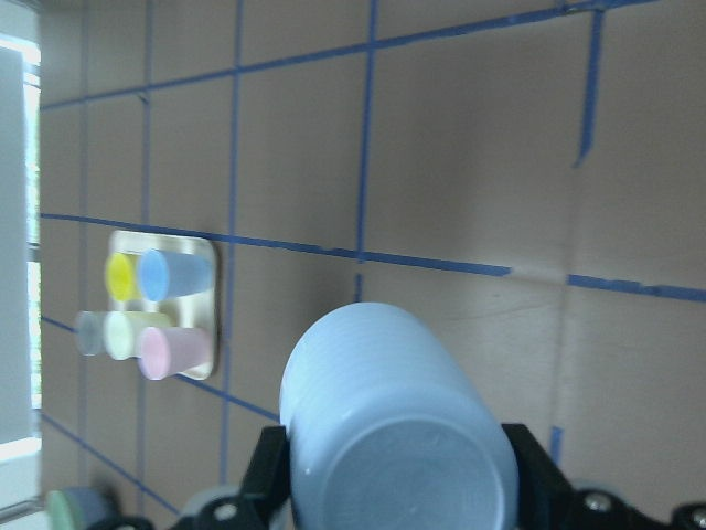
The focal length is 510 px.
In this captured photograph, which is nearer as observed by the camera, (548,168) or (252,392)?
(548,168)

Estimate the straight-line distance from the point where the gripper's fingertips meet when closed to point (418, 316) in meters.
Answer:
0.413

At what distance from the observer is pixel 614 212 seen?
43.7 cm

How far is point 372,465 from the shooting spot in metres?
0.121

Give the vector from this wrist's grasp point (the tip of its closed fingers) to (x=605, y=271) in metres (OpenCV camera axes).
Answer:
(0.204, -0.052, 0.284)

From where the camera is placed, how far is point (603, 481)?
0.453 meters

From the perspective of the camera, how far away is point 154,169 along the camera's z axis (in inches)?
34.54

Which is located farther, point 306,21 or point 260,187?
point 260,187

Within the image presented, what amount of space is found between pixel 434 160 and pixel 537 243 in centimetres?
14.3

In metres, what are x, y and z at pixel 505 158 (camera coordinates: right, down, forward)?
(0.146, -0.103, 0.498)

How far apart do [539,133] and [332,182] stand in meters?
0.256

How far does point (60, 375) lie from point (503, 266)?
104.8cm

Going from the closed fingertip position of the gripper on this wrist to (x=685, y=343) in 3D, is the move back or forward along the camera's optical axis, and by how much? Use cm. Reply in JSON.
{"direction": "forward", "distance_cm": 24.7}

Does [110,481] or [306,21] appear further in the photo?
[110,481]

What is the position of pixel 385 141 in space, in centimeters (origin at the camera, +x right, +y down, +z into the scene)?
(3.5, -14.1, 58.9)

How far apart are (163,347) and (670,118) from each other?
646 mm

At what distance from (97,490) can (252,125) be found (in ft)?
2.626

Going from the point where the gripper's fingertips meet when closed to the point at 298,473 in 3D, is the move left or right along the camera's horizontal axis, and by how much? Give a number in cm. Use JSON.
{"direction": "left", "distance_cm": 2.6}

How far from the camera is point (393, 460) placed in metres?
0.122

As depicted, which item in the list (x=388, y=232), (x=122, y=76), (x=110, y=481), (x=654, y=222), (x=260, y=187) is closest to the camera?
(x=654, y=222)

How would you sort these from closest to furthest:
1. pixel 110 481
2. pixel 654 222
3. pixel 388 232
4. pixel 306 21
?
pixel 654 222
pixel 388 232
pixel 306 21
pixel 110 481

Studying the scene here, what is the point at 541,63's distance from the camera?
47.1cm

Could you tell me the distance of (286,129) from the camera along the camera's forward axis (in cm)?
68.4

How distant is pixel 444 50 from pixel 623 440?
1.346 ft

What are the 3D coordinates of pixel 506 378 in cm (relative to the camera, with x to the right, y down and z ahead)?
(15.0, 11.2, 50.7)

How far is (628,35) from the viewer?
16.68 inches

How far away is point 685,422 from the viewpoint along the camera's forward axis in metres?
0.411
